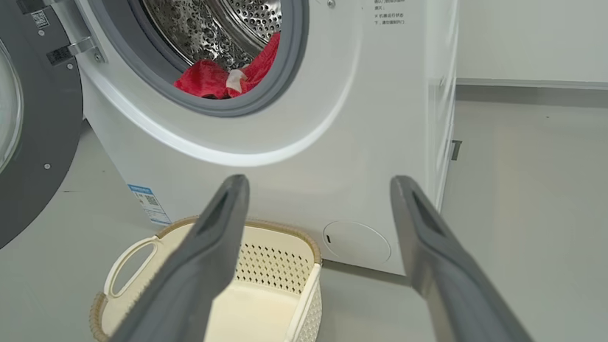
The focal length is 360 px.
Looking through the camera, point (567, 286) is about 539 mm away.
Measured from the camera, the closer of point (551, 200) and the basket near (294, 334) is the basket near (294, 334).
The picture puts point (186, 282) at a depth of 74 mm.
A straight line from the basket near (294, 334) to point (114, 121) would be 464 mm long.
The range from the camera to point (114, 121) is 614 mm.
